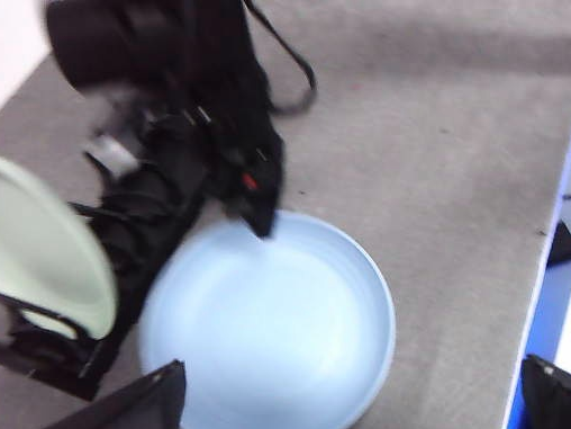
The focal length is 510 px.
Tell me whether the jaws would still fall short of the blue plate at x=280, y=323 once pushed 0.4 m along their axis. No.
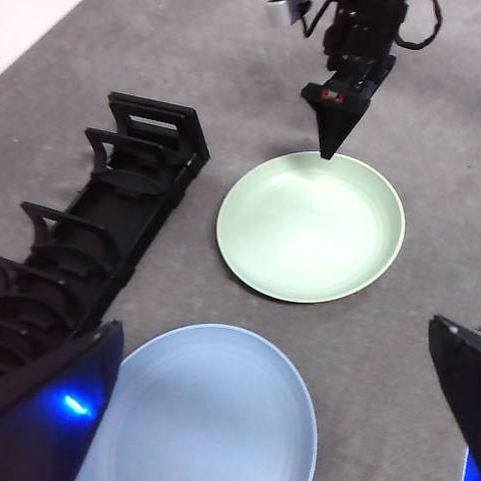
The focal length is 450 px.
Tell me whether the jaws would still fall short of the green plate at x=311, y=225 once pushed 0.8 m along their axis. No.
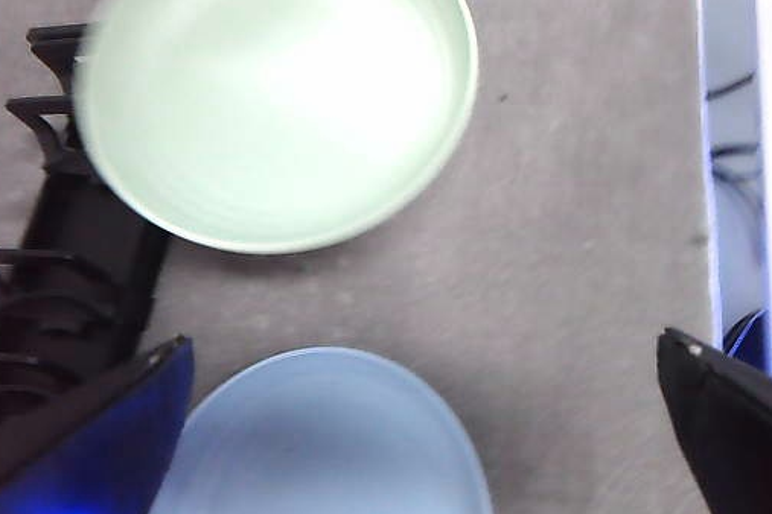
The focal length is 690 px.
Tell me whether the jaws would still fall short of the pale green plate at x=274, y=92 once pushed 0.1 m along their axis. Yes.
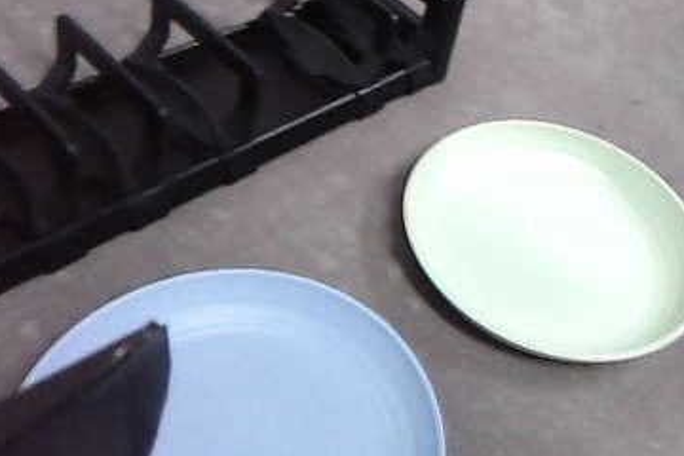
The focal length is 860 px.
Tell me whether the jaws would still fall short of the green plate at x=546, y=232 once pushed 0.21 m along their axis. Yes.
